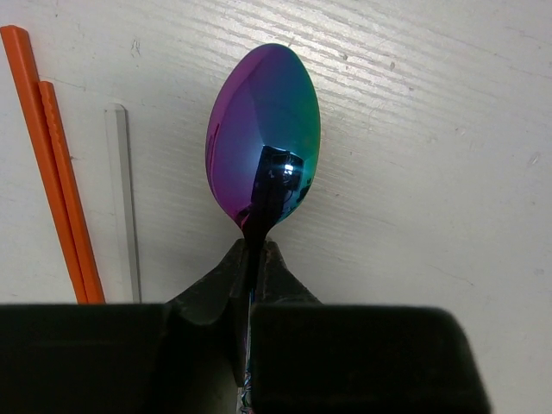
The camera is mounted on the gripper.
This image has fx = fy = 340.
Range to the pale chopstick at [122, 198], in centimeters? Roughly 14.4 centimeters.
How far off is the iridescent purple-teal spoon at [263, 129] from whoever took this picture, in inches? The depth is 4.7 inches.
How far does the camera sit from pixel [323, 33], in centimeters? Around 12.6 centimeters.
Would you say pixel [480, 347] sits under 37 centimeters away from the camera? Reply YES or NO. YES
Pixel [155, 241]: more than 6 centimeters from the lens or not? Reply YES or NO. YES
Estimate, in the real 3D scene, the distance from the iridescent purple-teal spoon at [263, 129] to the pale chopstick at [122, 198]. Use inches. Roughly 2.7 inches.
